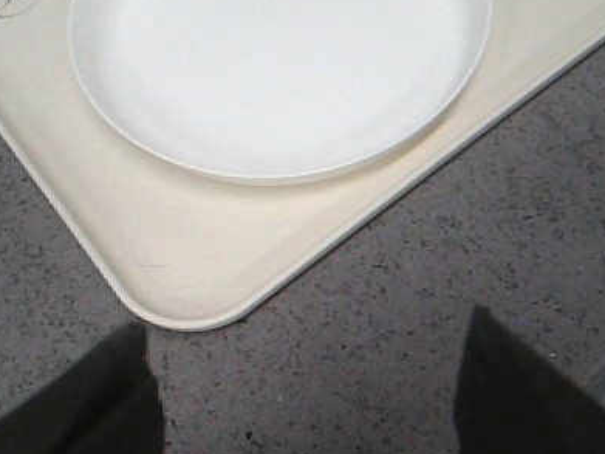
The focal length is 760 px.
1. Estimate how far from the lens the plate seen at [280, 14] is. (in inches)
~13.6 in
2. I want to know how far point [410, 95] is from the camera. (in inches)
~12.5 in
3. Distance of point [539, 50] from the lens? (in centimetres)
~32.8 cm
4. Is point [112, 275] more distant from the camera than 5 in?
Yes
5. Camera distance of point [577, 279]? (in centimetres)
~27.8 cm
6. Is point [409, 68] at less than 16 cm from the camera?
No
